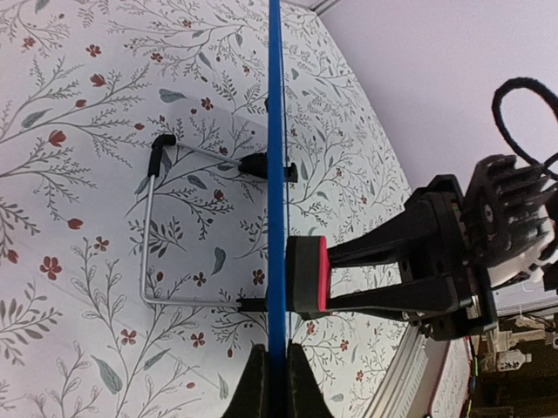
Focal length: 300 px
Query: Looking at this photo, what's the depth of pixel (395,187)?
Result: 62.5 cm
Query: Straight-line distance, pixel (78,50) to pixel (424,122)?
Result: 71.8 cm
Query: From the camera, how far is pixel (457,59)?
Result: 55.2 cm
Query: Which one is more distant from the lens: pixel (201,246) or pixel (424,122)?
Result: pixel (424,122)
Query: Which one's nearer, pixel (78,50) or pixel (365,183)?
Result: pixel (78,50)
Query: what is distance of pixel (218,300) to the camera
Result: 26.1 cm
